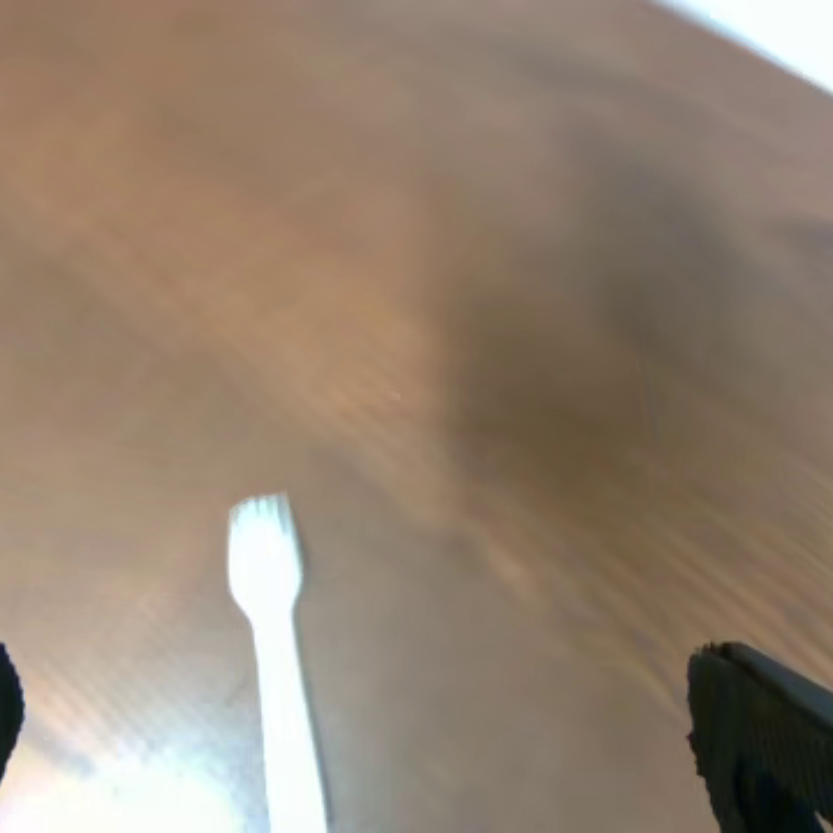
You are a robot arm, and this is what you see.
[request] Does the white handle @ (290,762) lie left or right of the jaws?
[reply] Left.
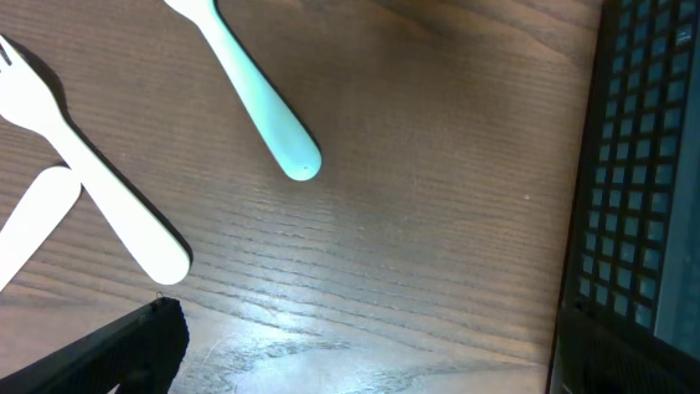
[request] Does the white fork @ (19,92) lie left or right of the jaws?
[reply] Left.
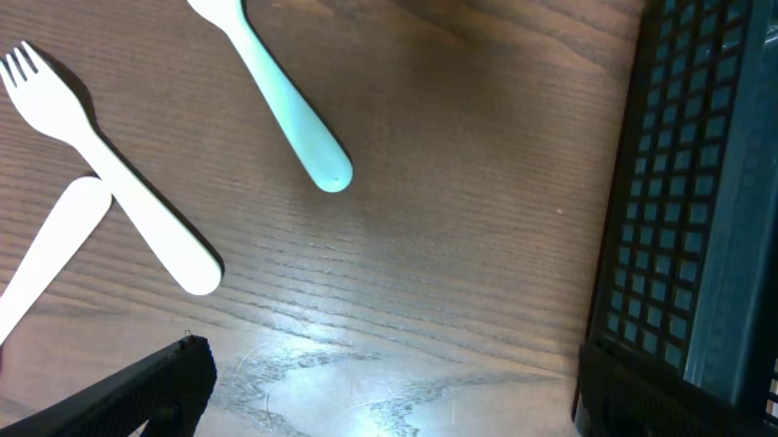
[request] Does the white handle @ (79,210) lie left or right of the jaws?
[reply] Left.
